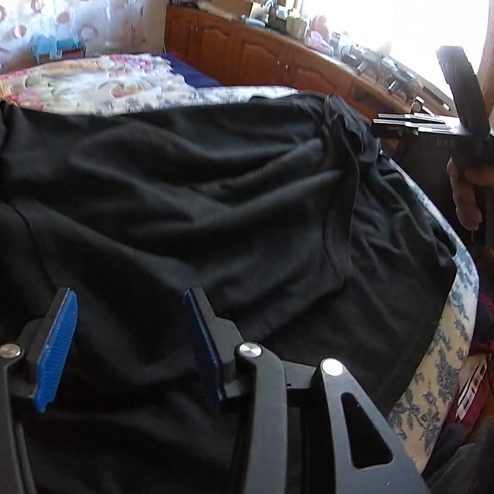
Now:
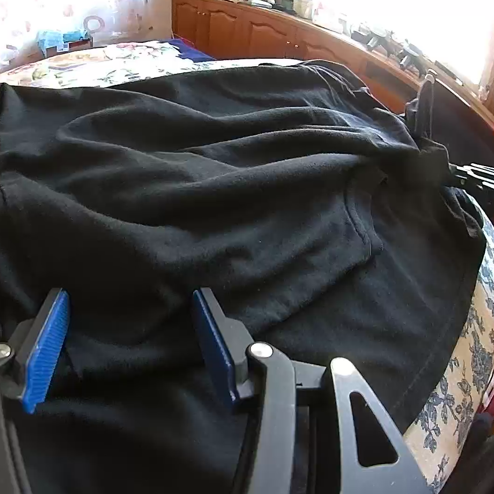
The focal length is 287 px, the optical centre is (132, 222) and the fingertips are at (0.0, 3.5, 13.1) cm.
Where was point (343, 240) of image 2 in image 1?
[318, 271]
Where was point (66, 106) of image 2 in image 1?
[74, 132]
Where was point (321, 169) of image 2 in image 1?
[303, 203]
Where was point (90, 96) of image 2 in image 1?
[96, 123]
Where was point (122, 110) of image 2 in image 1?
[127, 138]
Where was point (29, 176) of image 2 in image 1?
[42, 200]
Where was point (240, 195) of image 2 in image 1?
[233, 228]
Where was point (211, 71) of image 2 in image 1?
[209, 105]
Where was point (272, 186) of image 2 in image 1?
[260, 219]
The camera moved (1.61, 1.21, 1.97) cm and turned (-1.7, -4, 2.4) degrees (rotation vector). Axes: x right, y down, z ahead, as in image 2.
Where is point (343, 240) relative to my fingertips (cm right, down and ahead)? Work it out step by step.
Same point in image 1: (318, 271)
Lens distortion: too large to triangulate
Depth by eye: about 13.6 cm
Right of the camera: about 12.5 cm
Down from the camera: about 1.1 cm
From the fingertips = (right, down, depth) - fingertips = (12.5, 1.1, 13.6) - (0.0, 3.5, 13.1) = (12.5, -2.4, 0.5) cm
Between the fingers? no
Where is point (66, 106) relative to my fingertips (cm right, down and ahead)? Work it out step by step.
Same point in image 1: (74, 132)
Lens distortion: too large to triangulate
Depth by eye: about 20.7 cm
Right of the camera: about -5.1 cm
Down from the camera: about -9.0 cm
From the fingertips = (right, down, depth) - fingertips = (-5.1, -9.0, 20.7) - (0.0, 3.5, 13.1) = (-5.1, -12.5, 7.6) cm
Between the fingers? no
